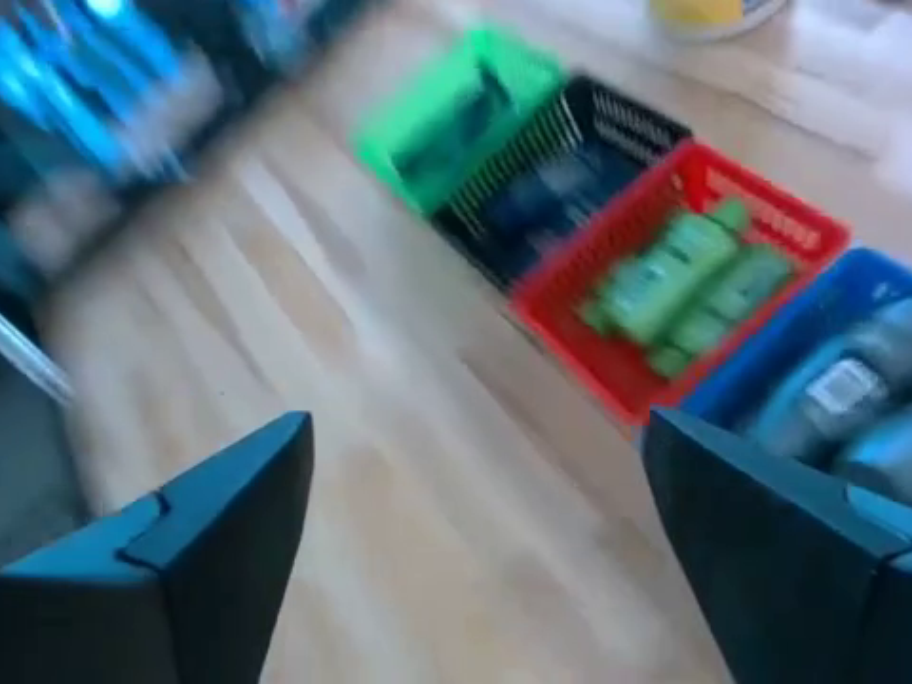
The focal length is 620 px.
Tell me the actual length of the green bottle @ [646, 291]. 104 millimetres.
What's the distance from my viewpoint to the red basket @ [696, 177]? 380 millimetres.
Which is closer to where the photo was taken from, the green bottle @ [646, 291] or the black basket @ [591, 114]? The green bottle.
